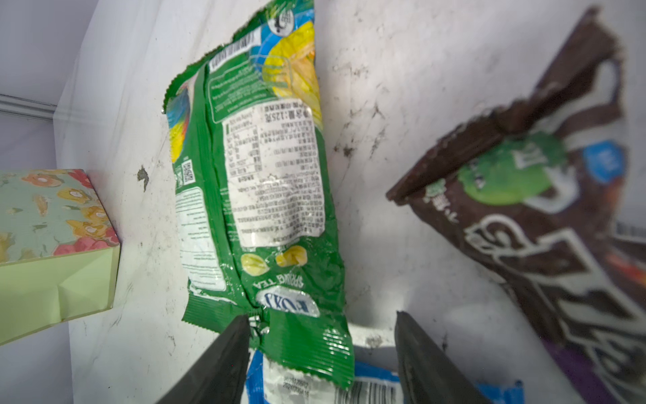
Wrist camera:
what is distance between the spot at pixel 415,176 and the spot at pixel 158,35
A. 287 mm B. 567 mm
A
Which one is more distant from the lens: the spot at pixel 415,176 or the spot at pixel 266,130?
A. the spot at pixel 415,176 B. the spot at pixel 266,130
B
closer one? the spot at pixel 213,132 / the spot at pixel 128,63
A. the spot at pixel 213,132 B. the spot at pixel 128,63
A
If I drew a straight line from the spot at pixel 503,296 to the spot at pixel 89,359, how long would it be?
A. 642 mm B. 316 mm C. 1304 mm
A
